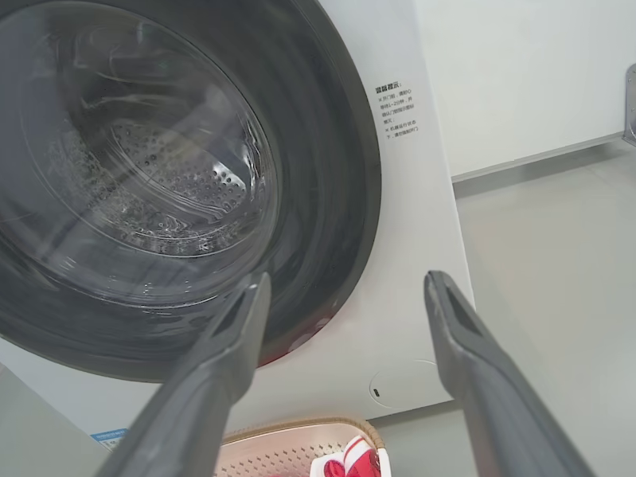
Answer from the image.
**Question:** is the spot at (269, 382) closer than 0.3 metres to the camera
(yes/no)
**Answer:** no

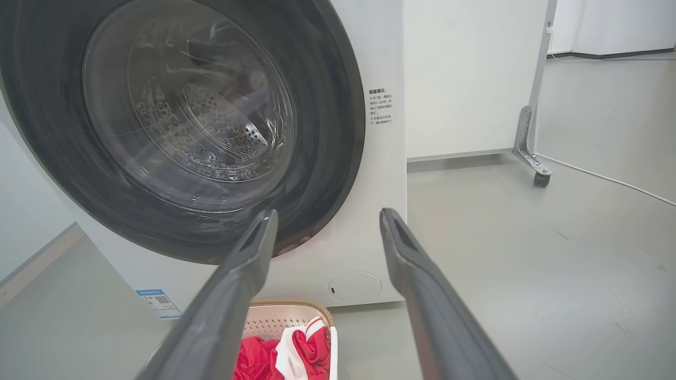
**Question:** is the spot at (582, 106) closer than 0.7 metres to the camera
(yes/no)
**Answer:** no

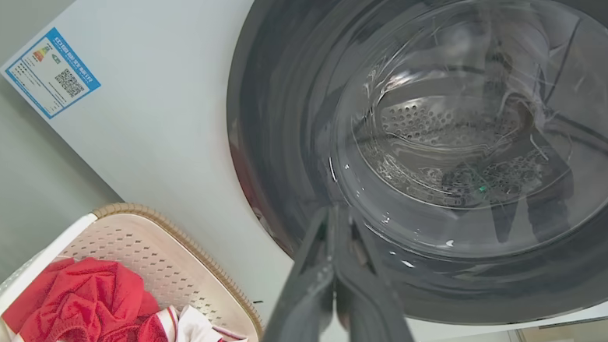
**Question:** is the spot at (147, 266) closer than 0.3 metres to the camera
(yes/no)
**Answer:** no

